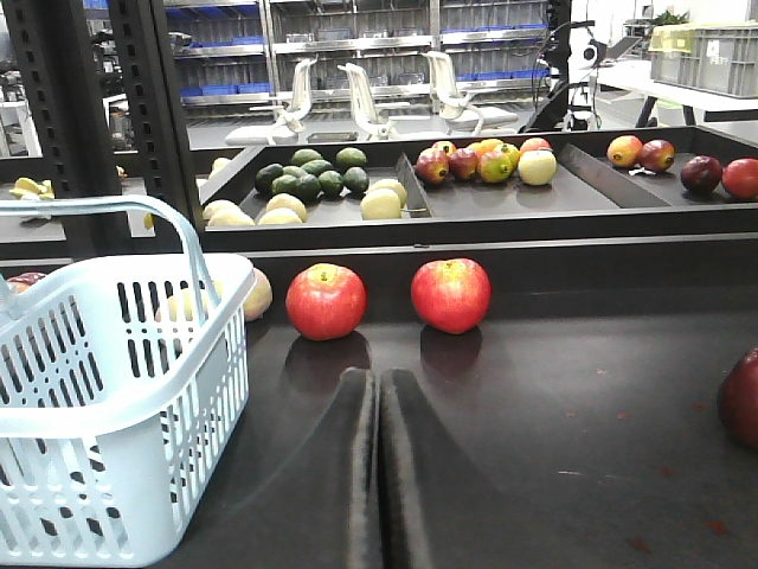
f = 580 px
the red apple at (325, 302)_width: 3.8 inches
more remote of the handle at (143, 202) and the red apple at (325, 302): The red apple
